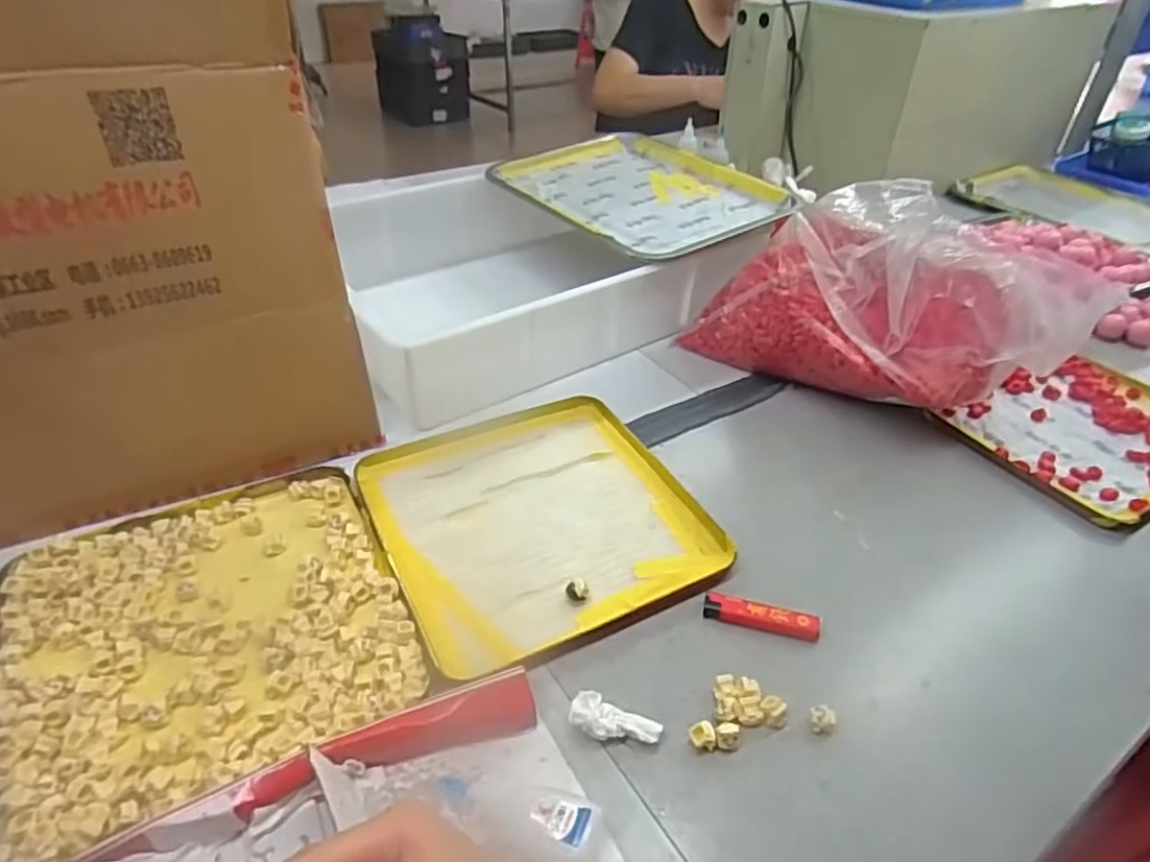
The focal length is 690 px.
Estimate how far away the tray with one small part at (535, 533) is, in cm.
57.1
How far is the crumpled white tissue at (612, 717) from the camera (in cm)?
41.7
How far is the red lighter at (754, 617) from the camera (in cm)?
48.7
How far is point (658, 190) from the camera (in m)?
0.85
